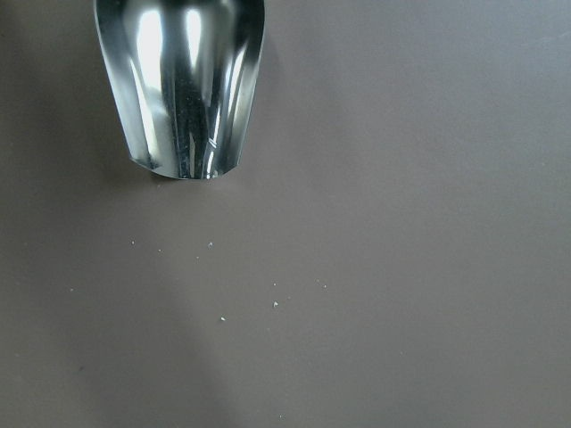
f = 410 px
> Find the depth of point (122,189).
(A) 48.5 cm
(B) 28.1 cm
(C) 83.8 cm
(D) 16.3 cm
(B)
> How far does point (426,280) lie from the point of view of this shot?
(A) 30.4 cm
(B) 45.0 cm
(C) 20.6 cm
(A)
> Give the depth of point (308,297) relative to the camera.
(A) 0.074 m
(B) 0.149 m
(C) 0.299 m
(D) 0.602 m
(C)
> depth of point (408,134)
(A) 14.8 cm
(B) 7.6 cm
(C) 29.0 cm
(C)
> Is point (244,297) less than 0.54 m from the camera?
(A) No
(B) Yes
(B)
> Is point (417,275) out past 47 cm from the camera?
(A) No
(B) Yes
(A)
